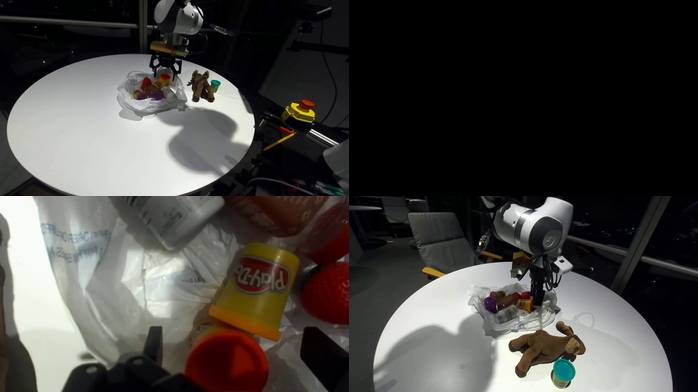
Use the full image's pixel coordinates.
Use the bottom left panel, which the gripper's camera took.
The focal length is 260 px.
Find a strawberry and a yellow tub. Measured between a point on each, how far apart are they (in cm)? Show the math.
Strawberry: at (339, 294), depth ≈ 17.0 cm
Yellow tub: at (257, 291), depth ≈ 16.3 cm
Offset in the image plane ≈ 5.5 cm
Depth offset = 17.0 − 16.3 = 0.7 cm
Distance = √(offset in the image plane² + depth offset²) = √(5.5² + 0.7²) = 5.5 cm
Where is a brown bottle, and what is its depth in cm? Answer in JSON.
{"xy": [275, 202], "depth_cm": 15.0}
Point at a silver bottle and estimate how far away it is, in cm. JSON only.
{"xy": [165, 206], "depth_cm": 14.2}
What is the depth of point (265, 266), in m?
0.16
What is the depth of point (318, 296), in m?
0.18
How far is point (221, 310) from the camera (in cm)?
17.1
